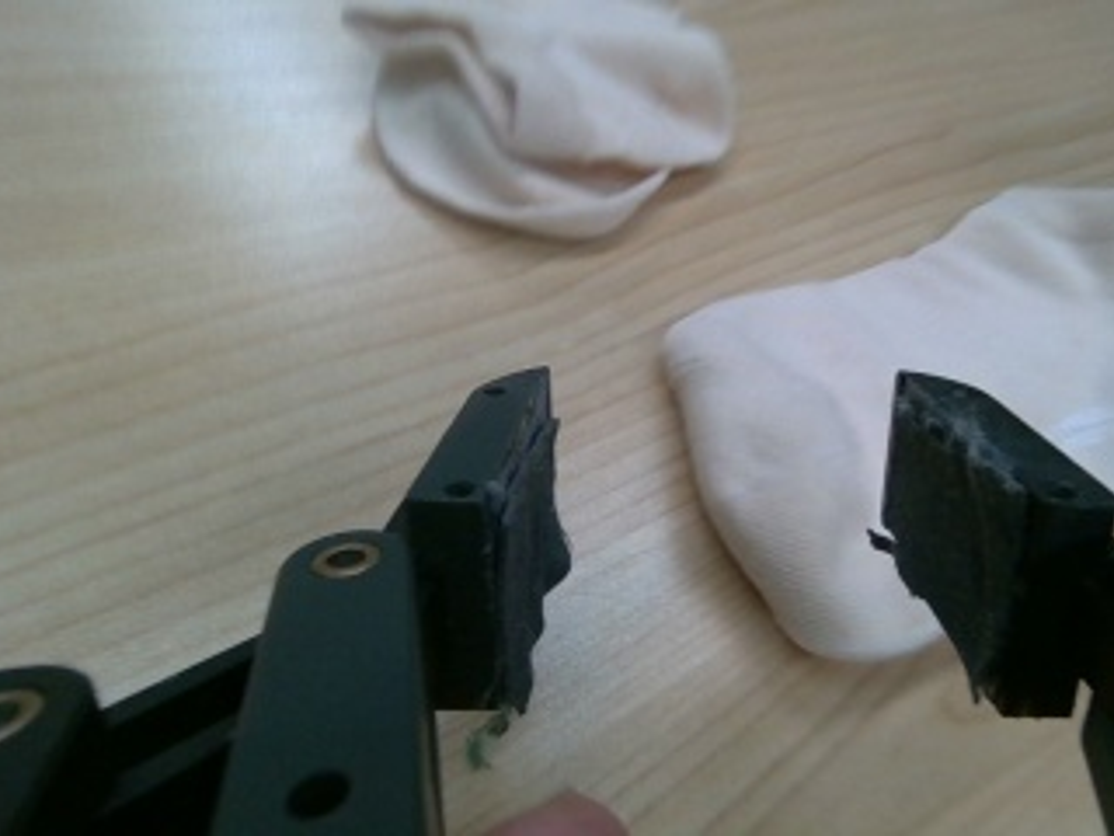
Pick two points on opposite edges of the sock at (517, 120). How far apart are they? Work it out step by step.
Real size ≈ 8.9 cm
Endpoints: (374, 120), (729, 120)
Apparent size = 729 - 374 = 355 px
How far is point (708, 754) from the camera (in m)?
0.114
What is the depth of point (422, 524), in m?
0.072
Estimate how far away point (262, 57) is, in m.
0.187
